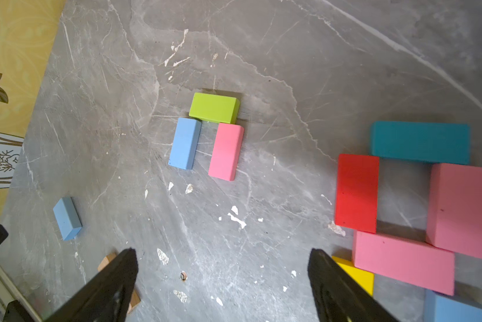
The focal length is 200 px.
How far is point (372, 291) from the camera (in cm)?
15.9
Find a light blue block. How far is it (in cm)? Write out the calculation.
Location: (69, 222)
Edges: (57, 221), (77, 214)
Size in the image = √((77 - 57)² + (221 - 214)²) = 21 px
Actual size ≈ 3.3 cm
Depth = focal length · actual size / size in the image = 200 · 3.3 / 21 = 31.4 cm
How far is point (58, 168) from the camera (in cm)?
36.1
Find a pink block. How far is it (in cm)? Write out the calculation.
Location: (406, 260)
Edges: (399, 280), (410, 240)
Size in the image = √((410 - 399)² + (280 - 240)²) = 41 px
Actual size ≈ 3.0 cm
Depth = focal length · actual size / size in the image = 200 · 3.0 / 41 = 14.6 cm
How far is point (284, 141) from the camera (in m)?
0.214
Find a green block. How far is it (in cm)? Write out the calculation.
Location: (215, 108)
Edges: (191, 105), (238, 111)
Size in the image = √((238 - 191)² + (111 - 105)²) = 47 px
Actual size ≈ 6.1 cm
Depth = focal length · actual size / size in the image = 200 · 6.1 / 47 = 26.0 cm
